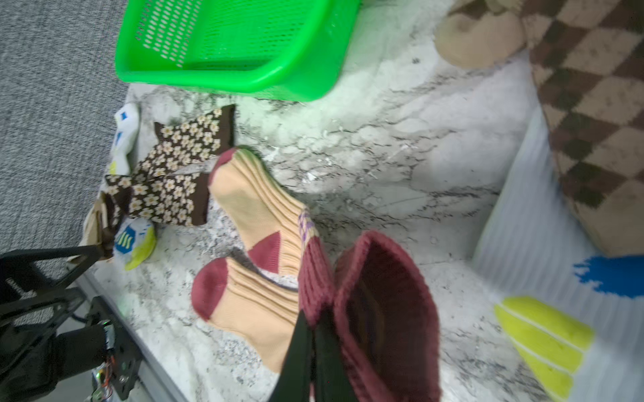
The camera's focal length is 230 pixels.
Guess how far the point at 110,63 is from the lens. Measure in mm.
568 mm
please estimate depth for the point at 296,359
Measure in mm.
68 mm
Tell me the distance between the point at 296,359 and the point at 110,63. Measure in mm.
796 mm
How far is the point at 489,380 from where the picture was taken? Measure in mm.
157 mm
Depth ordering question: the point at 253,130 in front of the point at 532,92 relative to the camera?
No
Is the camera more than 300 mm away from the point at 576,83?
No
Work out how far the point at 268,299 is from the camera's viewpoint. Measure in mm.
248 mm
